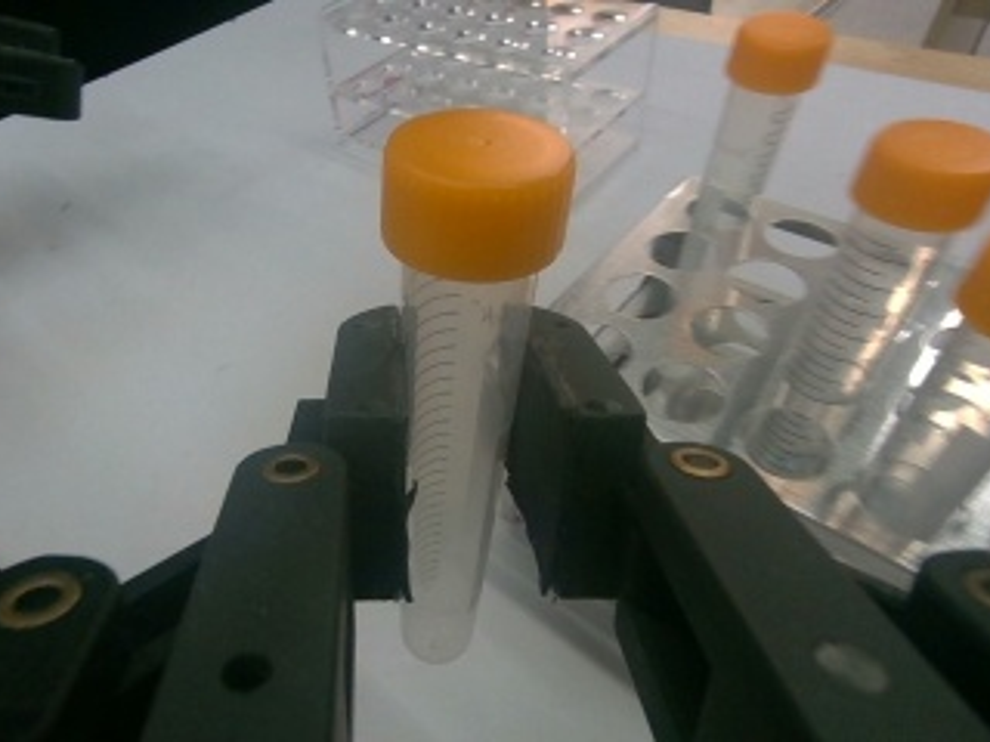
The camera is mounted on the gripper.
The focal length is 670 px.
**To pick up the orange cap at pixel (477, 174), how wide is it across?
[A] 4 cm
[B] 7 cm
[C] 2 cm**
[C]

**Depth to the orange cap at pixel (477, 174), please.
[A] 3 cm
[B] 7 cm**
[B]

